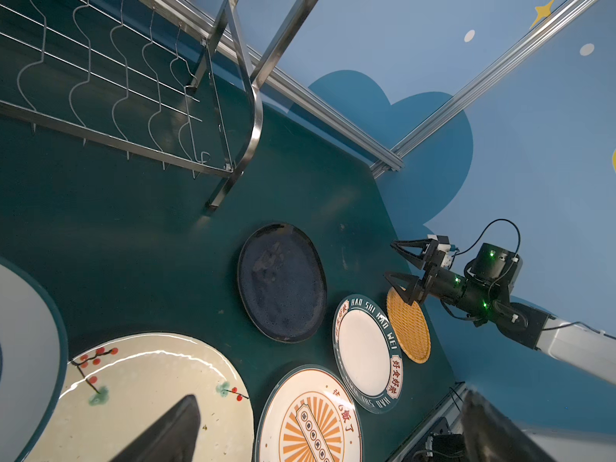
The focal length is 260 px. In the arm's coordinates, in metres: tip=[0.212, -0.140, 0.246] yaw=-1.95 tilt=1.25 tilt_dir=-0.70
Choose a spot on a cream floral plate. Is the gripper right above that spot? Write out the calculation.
Cream floral plate: pixel (146, 399)
Going straight down, the gripper lands at: (144, 444)
Error right in the image ~ -0.011 m
Error up in the image ~ 0.031 m
Image right, in the arm's axes = (cos(yaw), sin(yaw)) = (cos(-1.95), sin(-1.95)) = (-0.370, -0.929)
Image up, in the arm's axes = (-sin(yaw), cos(yaw)) = (0.929, -0.370)
Move = error right * image right + error up * image up = -0.011 * (-0.370, -0.929) + 0.031 * (0.929, -0.370) = (0.033, -0.001) m
Goal = tip + move = (0.212, -0.140) + (0.033, -0.001) = (0.245, -0.141) m
Distance to move = sqrt(0.033**2 + (-0.001)**2) = 0.033 m
Lined up (within 0.02 m)? 0.033 >= 0.02, so no
